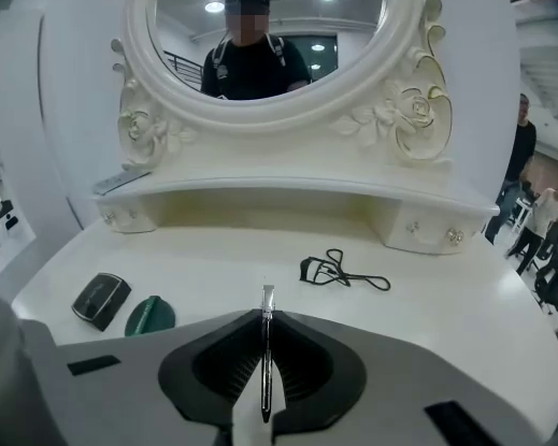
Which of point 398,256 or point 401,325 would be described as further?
point 398,256

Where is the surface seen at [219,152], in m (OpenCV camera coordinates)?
(-0.106, -0.129, 0.271)

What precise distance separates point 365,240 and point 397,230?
4.7cm

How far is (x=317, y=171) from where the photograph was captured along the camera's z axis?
0.199 meters

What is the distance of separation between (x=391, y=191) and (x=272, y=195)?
19.5 centimetres

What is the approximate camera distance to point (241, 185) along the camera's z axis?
0.181 m

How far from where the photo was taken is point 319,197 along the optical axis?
28.2 cm

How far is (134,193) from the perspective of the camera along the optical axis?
193 millimetres

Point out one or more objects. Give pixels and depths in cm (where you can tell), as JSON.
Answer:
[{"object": "eyelash curler", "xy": [337, 271], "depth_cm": 17.4}, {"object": "compact", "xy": [100, 299]}, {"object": "lid", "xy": [151, 317], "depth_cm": 11.2}]

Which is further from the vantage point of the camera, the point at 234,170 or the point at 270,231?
the point at 270,231

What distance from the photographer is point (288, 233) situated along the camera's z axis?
238 millimetres

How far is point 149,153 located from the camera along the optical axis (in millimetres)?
280

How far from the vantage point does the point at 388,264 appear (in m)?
0.178

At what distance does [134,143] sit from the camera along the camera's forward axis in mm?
264

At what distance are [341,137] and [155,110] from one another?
348 mm

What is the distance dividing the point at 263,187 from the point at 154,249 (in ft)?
0.644

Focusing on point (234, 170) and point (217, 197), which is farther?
point (217, 197)

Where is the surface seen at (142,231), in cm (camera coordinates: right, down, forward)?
(-25.6, 1.4, 25.0)
